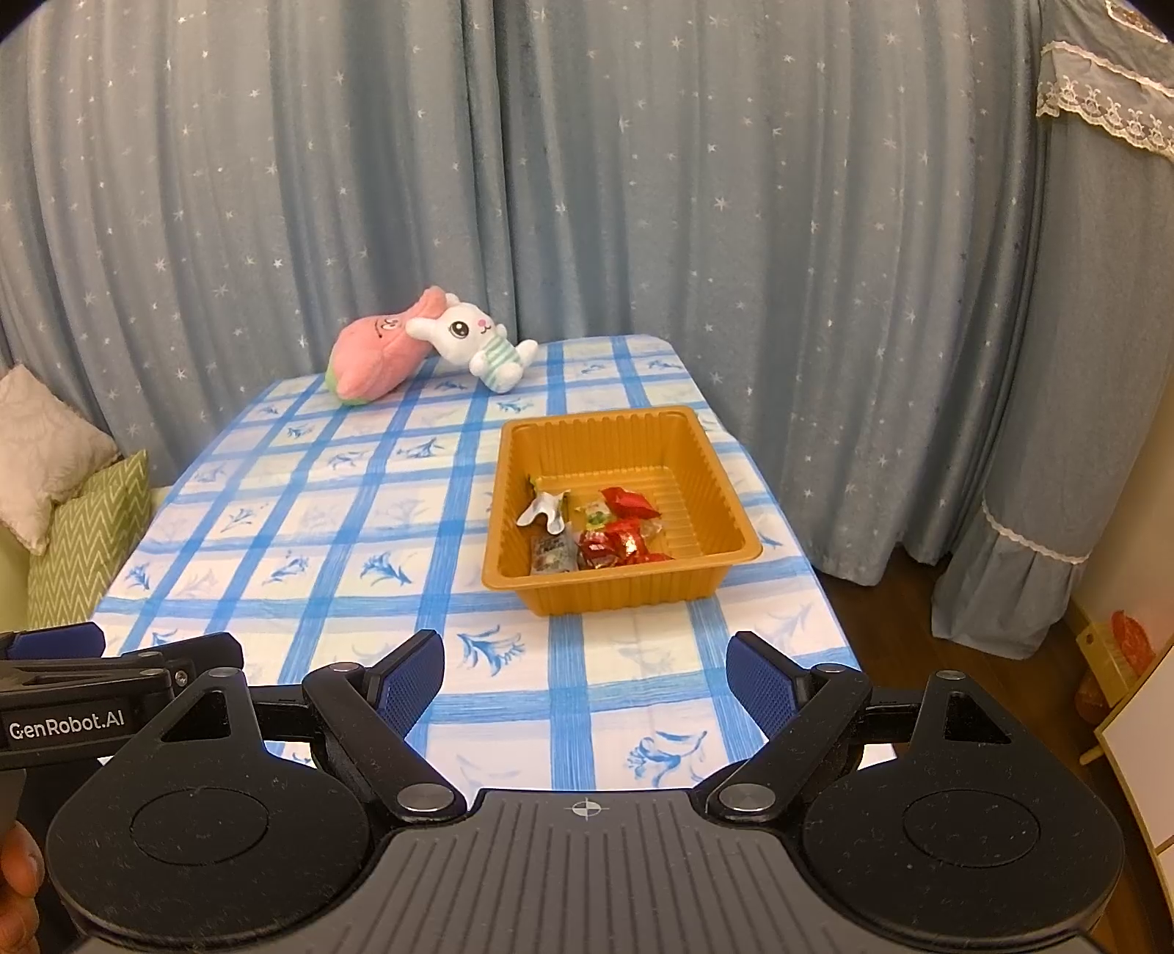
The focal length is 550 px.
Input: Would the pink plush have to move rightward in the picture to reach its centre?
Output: yes
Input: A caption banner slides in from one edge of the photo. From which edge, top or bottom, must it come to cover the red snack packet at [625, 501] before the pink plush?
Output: bottom
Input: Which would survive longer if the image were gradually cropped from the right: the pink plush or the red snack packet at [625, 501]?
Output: the pink plush
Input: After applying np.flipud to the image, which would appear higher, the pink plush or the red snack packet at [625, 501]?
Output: the red snack packet
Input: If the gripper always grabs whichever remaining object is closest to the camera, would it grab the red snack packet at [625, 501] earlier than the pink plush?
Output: yes
